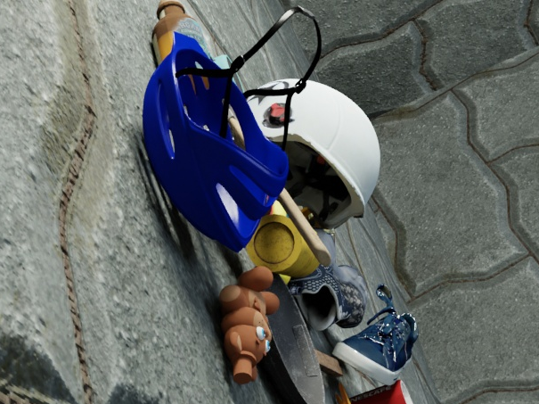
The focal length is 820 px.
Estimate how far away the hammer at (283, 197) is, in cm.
97.3
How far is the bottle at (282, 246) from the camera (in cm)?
104.4
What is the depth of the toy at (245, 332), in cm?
87.0
